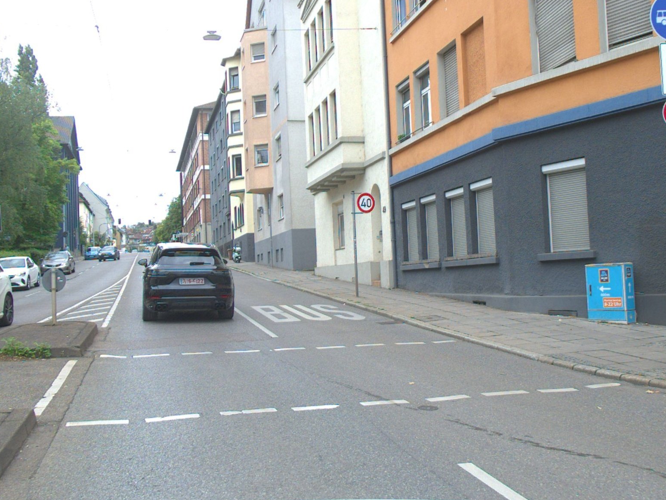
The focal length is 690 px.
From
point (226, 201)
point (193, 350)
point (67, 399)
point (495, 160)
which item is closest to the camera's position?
point (67, 399)

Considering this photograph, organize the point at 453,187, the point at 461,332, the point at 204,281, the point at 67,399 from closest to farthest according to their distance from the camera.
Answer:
the point at 67,399
the point at 461,332
the point at 204,281
the point at 453,187

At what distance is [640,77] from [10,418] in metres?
11.4

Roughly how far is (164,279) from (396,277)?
9741mm

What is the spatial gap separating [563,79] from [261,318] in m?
8.18

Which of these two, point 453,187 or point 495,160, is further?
point 453,187

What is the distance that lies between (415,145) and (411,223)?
2396 millimetres

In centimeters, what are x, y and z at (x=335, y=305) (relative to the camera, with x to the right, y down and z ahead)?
(8, 148, 1954)

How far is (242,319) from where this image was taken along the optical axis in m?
15.9

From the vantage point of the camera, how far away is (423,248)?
20272mm

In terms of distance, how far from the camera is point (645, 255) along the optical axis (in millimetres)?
12685

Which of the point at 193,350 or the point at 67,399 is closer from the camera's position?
the point at 67,399

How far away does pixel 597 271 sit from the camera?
42.6 feet

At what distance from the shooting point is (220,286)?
569 inches

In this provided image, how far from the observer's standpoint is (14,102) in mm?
55049

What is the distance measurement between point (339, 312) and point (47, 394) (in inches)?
412

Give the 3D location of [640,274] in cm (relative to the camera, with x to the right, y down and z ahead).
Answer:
(567, 42, 1270)

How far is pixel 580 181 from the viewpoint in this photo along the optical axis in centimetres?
1396

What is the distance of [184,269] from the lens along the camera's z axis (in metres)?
14.3

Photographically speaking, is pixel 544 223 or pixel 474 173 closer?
pixel 544 223

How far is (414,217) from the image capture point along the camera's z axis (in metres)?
21.3

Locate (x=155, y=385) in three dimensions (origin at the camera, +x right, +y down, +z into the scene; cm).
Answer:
(-208, 151, 820)

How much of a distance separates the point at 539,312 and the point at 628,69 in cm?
490
